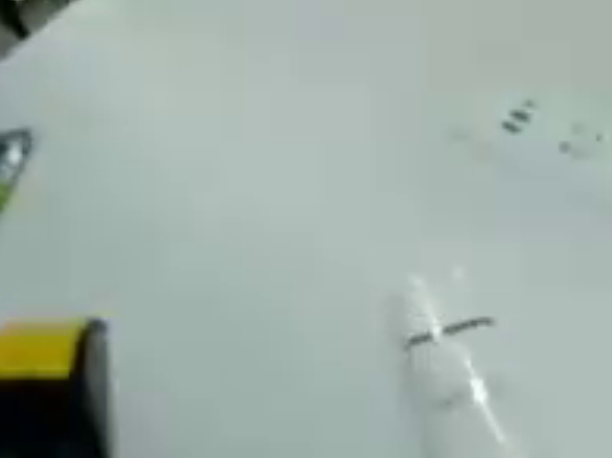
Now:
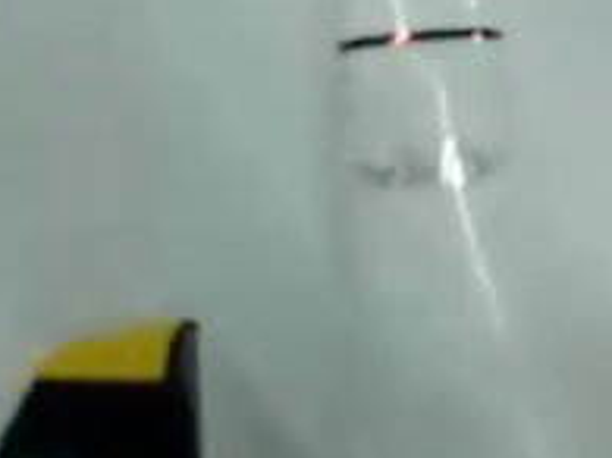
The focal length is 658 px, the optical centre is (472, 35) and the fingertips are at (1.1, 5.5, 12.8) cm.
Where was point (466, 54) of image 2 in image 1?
[476, 335]
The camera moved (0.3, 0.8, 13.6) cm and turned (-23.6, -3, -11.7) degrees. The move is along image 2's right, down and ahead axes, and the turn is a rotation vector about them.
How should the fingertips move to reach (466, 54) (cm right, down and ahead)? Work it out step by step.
Match in image 1: (476, 335)
Lens distortion: too large to triangulate
Depth ≈ 18.0 cm
Right of the camera = (x - centre x) * depth / focal length = (466 - 472) * 18.0 / 658 = -0.2 cm
Down from the camera = (y - centre y) * depth / focal length = (54 - 35) * 18.0 / 658 = 0.5 cm
From the fingertips = (right, down, depth) - fingertips = (-0.2, 0.5, 18.0) - (1.1, 5.5, 12.8) = (-1.3, -5.0, 5.2) cm
Would the fingertips close on that exact spot? no
